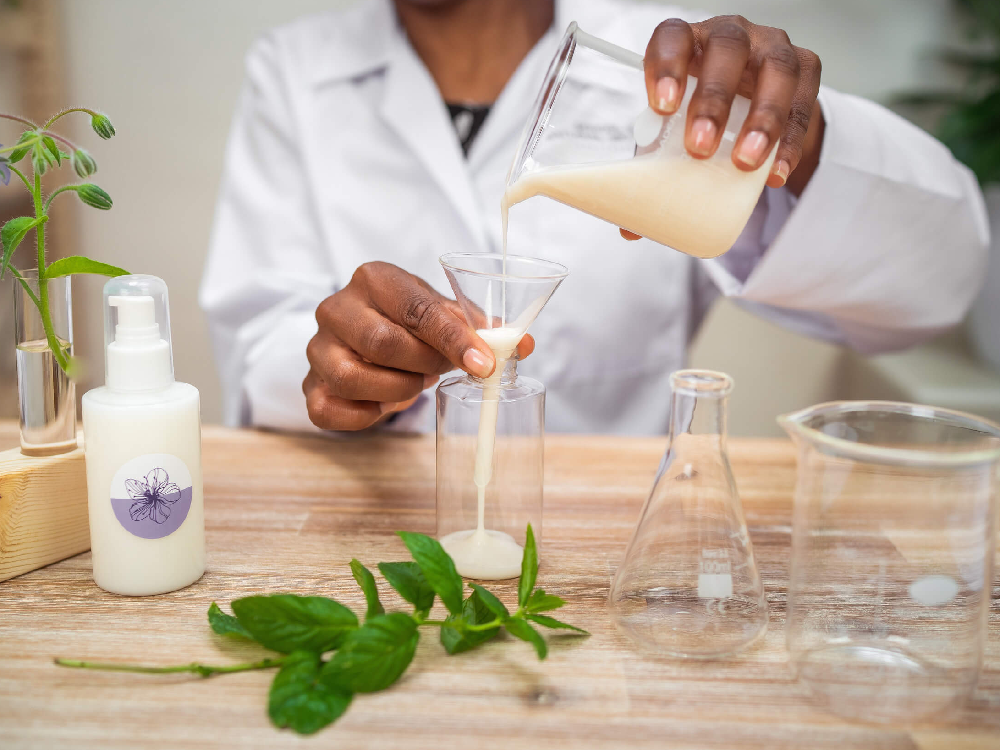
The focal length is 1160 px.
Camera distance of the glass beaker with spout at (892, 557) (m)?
0.43
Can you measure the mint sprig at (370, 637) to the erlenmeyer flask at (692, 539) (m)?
0.14
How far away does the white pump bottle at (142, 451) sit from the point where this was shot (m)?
0.46
